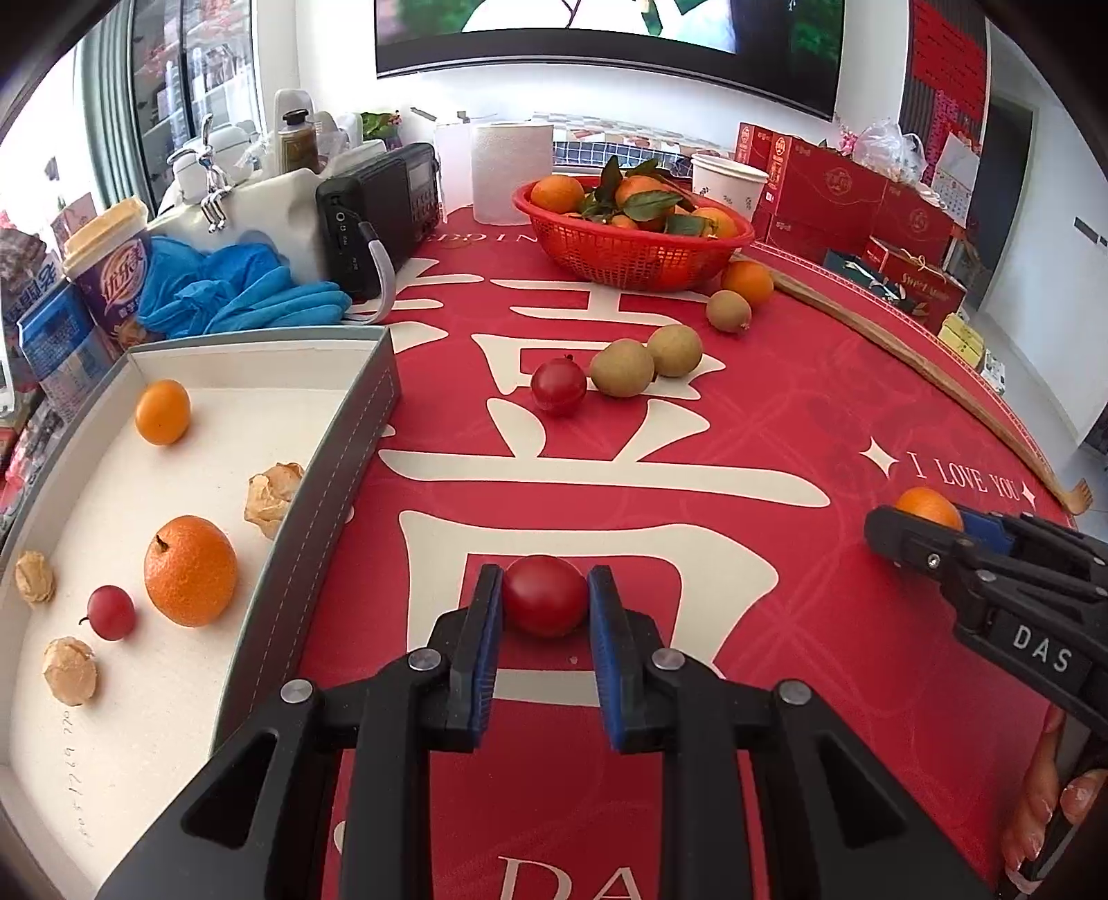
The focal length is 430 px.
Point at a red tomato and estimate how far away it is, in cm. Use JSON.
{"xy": [544, 592], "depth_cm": 10.9}
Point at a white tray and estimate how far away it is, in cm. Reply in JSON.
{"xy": [290, 408], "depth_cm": 17.8}
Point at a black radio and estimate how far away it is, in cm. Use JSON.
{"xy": [390, 195], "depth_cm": 22.8}
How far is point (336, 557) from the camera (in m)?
0.135
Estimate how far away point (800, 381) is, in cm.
20.5
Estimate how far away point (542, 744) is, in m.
0.100
